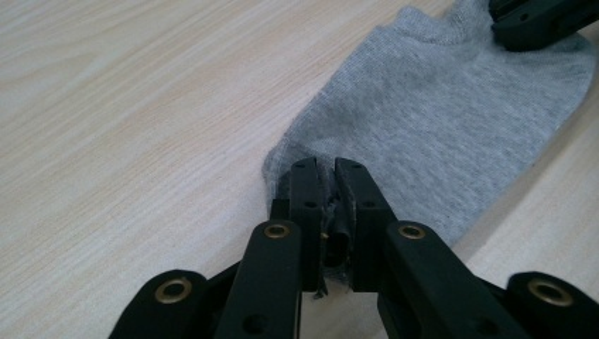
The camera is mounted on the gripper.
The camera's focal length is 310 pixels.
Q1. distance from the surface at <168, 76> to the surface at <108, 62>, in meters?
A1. About 0.037 meters

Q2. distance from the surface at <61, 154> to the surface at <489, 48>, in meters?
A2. About 0.210 meters

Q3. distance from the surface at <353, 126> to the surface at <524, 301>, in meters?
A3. About 0.079 meters

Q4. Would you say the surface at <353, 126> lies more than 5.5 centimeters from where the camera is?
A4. Yes

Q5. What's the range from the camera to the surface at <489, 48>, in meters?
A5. About 0.152 meters

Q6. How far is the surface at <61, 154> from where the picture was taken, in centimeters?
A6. About 13.8 centimeters

